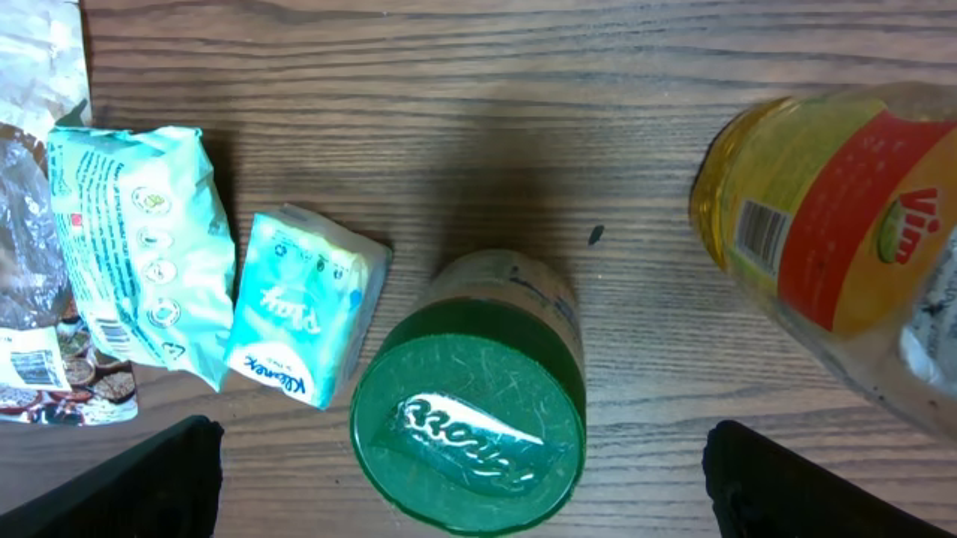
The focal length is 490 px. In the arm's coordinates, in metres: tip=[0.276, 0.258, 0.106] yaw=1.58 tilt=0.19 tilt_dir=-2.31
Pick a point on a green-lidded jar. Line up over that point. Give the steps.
Green-lidded jar: at (467, 411)
Going straight down, the gripper lands at: (490, 373)
Error right in the picture ≈ -0.006 m
Error up in the picture ≈ -0.012 m
Picture right, in the arm's axes = (cos(yaw), sin(yaw)) = (cos(1.58), sin(1.58)) = (-0.009, 1.000)
Picture up, in the arm's axes = (-sin(yaw), cos(yaw)) = (-1.000, -0.009)
Move = error right × picture right + error up × picture up = -0.006 × (-0.009, 1.000) + (-0.012) × (-1.000, -0.009) = (0.012, -0.006) m
Target = tip + move = (0.276, 0.258) + (0.012, -0.006) = (0.288, 0.252) m
Distance to move = √(0.012² + (-0.006)²) = 0.013 m
Lined up already (within 0.02 m)? 0.013 < 0.02, so yes
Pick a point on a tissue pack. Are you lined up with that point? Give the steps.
Tissue pack: at (307, 305)
Going straight down, the gripper lands at: (490, 373)
Error right in the picture ≈ -0.080 m
Error up in the picture ≈ -0.010 m, after correcting for the viewing angle (in raw pixels, the point is above the landing spot)
Picture right, in the arm's axes = (cos(yaw), sin(yaw)) = (cos(1.58), sin(1.58)) = (-0.009, 1.000)
Picture up, in the arm's axes = (-sin(yaw), cos(yaw)) = (-1.000, -0.009)
Move = error right × picture right + error up × picture up = -0.080 × (-0.009, 1.000) + (-0.010) × (-1.000, -0.009) = (0.011, -0.080) m
Target = tip + move = (0.276, 0.258) + (0.011, -0.080) = (0.287, 0.178) m
Distance to move = √(0.011² + (-0.080)²) = 0.081 m
Lined up (within 0.02 m)? 0.081 ≥ 0.02, so no
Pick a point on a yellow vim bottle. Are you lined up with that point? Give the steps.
Yellow vim bottle: at (838, 224)
Going straight down, the gripper lands at: (490, 373)
Error right in the picture ≈ 0.068 m
Error up in the picture ≈ 0.041 m
Picture right, in the arm's axes = (cos(yaw), sin(yaw)) = (cos(1.58), sin(1.58)) = (-0.009, 1.000)
Picture up, in the arm's axes = (-sin(yaw), cos(yaw)) = (-1.000, -0.009)
Move = error right × picture right + error up × picture up = 0.068 × (-0.009, 1.000) + 0.041 × (-1.000, -0.009) = (-0.042, 0.068) m
Target = tip + move = (0.276, 0.258) + (-0.042, 0.068) = (0.234, 0.326) m
Distance to move = √((-0.042)² + 0.068²) = 0.080 m
Lined up (within 0.02 m)? 0.080 ≥ 0.02, so no
